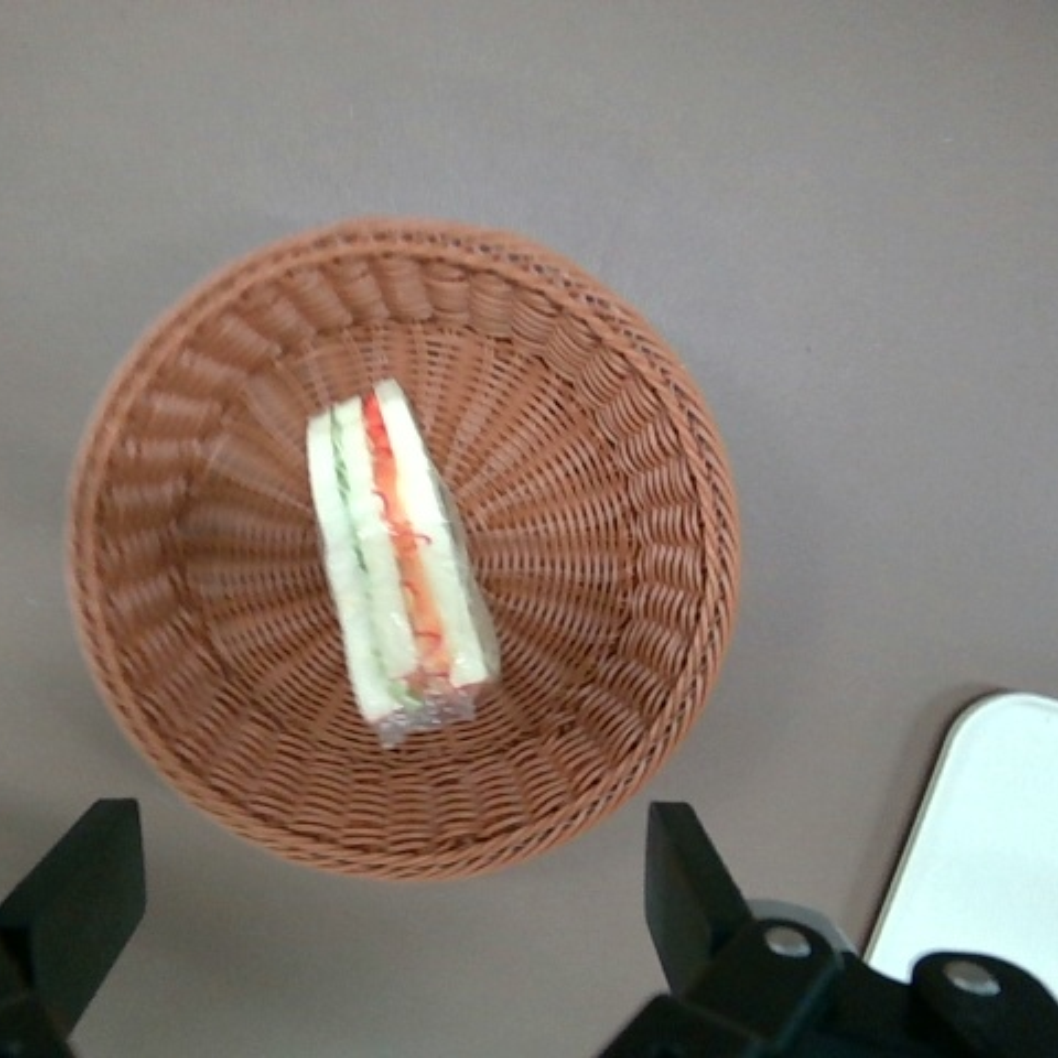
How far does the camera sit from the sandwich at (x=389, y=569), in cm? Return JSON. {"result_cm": 32.3}
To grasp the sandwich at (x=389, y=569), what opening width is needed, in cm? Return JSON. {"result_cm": 5.4}
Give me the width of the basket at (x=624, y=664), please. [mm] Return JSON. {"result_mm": 288}
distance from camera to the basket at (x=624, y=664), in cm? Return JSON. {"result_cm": 41.0}
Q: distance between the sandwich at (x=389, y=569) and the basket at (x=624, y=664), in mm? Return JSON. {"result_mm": 145}
